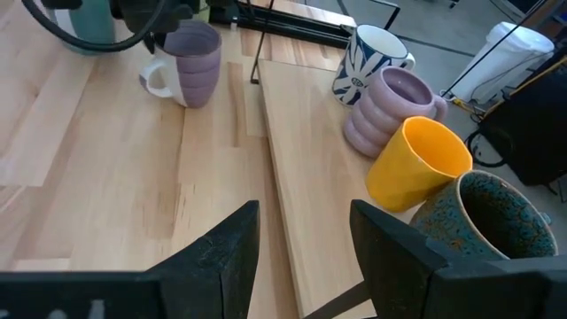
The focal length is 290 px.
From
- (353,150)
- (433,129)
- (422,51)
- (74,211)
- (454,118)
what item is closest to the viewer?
(74,211)

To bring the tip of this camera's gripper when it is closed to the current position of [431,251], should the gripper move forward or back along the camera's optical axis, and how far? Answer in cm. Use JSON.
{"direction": "back", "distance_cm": 4.3}

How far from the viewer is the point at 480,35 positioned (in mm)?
3635

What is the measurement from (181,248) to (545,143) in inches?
91.81

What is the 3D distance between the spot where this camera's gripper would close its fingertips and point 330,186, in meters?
0.264

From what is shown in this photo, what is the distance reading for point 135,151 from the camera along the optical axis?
0.369 metres

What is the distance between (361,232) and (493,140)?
246.2cm

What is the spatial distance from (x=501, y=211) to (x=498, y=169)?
82.30 inches

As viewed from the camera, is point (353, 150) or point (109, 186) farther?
point (353, 150)

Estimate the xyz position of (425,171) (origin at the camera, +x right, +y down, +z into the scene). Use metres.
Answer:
(0.152, 0.011, 0.302)

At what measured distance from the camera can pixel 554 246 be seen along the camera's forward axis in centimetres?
25.5

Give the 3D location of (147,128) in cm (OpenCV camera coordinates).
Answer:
(-18.5, -4.6, 39.6)

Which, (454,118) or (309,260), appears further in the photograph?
(454,118)

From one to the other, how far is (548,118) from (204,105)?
224.4 cm

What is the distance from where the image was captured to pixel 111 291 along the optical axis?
3.4 centimetres

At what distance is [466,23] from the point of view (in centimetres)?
377.3

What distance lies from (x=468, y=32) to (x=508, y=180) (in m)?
2.543

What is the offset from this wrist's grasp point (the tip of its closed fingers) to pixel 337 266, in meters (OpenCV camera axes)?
(0.050, 0.094, 0.197)

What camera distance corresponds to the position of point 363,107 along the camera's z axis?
383mm

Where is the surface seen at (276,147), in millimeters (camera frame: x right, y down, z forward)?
(-6, -18, 379)

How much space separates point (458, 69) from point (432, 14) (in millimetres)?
1218

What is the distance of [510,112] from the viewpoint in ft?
6.363

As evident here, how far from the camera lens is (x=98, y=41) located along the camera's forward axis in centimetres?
43.4

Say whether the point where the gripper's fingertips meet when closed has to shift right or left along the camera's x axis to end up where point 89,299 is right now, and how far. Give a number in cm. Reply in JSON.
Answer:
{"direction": "left", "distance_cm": 3.4}

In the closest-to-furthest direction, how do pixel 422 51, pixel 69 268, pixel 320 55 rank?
pixel 69 268 < pixel 320 55 < pixel 422 51

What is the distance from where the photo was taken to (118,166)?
0.351 meters

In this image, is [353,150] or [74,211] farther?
[353,150]
